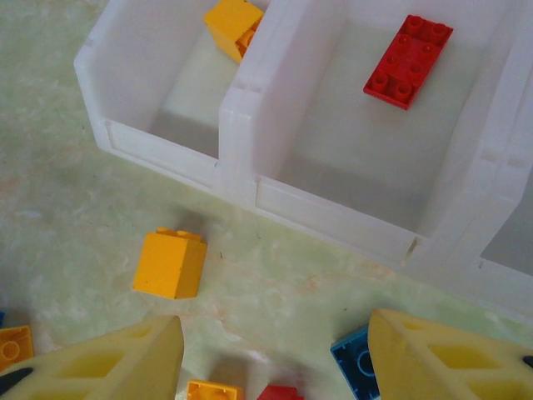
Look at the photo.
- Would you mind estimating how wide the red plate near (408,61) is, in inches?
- 1.2in
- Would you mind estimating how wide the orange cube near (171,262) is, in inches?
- 1.7in
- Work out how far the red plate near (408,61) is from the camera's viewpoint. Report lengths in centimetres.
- 21.2cm
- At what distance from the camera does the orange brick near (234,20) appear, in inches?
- 9.4in
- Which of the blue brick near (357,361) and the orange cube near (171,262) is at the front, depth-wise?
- The blue brick
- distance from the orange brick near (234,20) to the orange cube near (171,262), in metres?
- 0.180m
